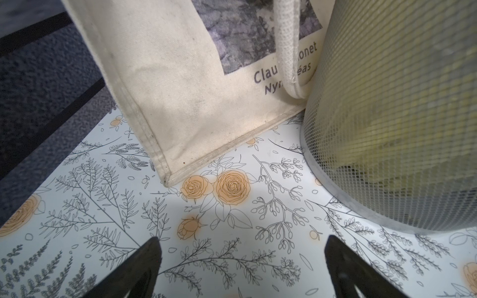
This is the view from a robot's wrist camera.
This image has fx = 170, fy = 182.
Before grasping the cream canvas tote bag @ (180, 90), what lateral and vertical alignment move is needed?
Left 5.4 cm / up 6.4 cm

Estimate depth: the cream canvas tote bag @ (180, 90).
Roughly 15.0 cm

